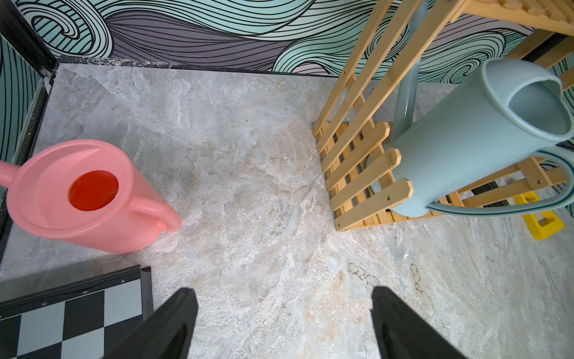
Prompt: To centre the chessboard at <71, 317> in a zoomed-in view, which direction should the view window pan, left or right?
Response: left

Prompt: Suppose the pink can at <87, 192> was the goal and the gripper had been traveling to the left as the camera sees it. Has it overshot or stopped short?
Response: stopped short

